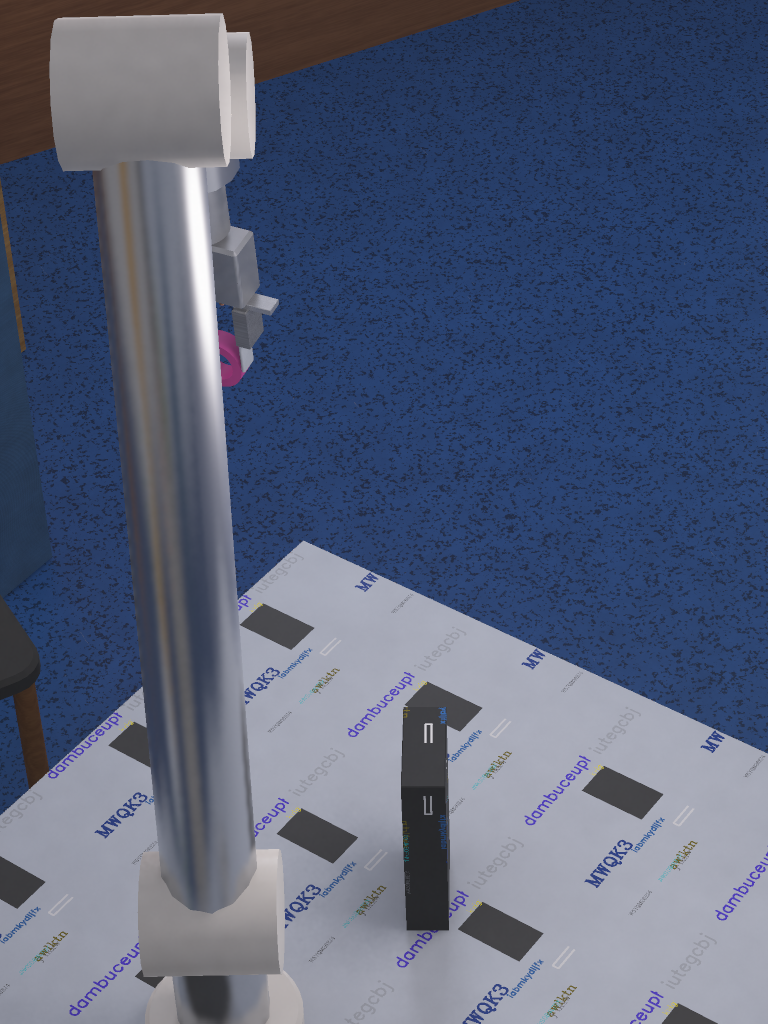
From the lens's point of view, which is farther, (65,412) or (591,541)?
(65,412)

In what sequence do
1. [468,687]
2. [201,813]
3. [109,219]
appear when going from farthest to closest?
[468,687] → [201,813] → [109,219]

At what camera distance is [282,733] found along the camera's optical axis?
2.482 meters

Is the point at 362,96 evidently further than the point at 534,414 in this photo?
Yes

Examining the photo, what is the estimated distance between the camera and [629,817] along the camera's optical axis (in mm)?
2387

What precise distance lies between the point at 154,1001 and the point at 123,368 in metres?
0.630

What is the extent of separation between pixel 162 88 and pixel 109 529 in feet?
7.714

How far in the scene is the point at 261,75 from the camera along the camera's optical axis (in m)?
4.967

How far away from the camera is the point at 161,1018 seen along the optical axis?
86.09 inches

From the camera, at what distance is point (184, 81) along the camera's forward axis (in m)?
1.696

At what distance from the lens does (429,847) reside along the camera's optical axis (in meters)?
2.225

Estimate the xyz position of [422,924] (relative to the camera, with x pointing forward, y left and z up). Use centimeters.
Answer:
(228.9, -3.3, -35.5)

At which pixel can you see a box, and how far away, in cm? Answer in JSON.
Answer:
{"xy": [425, 817], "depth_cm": 220.1}

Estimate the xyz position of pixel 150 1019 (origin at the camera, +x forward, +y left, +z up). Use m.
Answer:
(2.186, 0.192, -0.417)

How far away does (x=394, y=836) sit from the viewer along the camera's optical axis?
237.9cm

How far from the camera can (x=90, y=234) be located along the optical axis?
4.611 m

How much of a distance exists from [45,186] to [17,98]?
0.164 m

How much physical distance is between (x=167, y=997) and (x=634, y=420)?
2.121m
